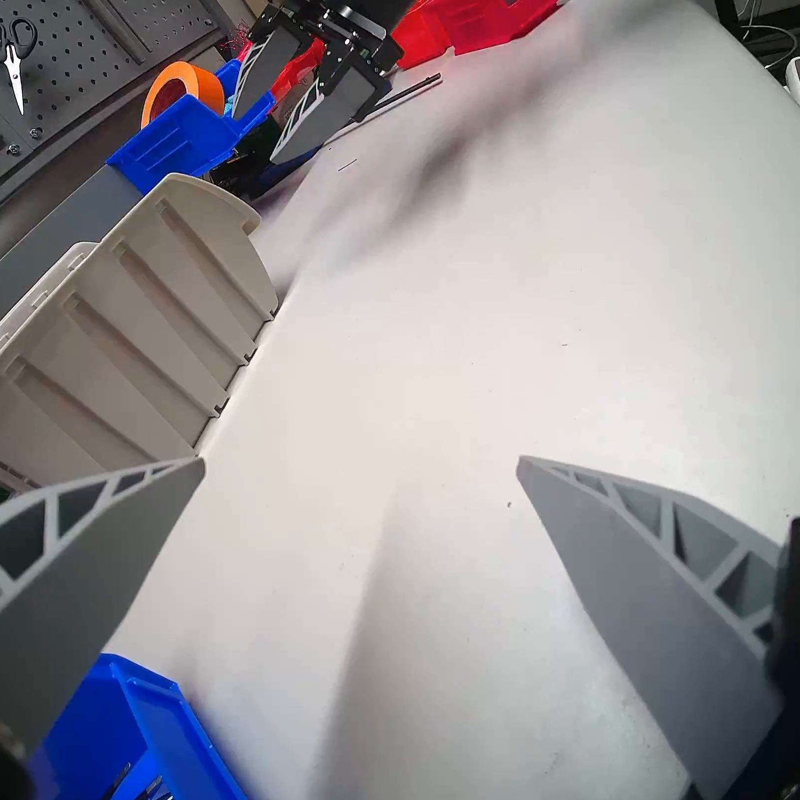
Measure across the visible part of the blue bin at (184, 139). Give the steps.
True size ~ 7.8 cm
Edges: (171, 104), (218, 164)
Size in pixels = sqrt((218 - 171)**2 + (164 - 104)**2) = 76 px
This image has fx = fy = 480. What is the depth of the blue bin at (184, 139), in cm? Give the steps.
Depth = focal length * true size / size in pixels = 480 * 7.8 / 76 = 49.3 cm
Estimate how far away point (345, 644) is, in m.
0.156
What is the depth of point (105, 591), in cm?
7.4
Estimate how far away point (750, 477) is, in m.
0.121
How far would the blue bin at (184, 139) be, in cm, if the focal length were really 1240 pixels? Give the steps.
Depth = focal length * true size / size in pixels = 1240 * 7.8 / 76 = 127.3 cm
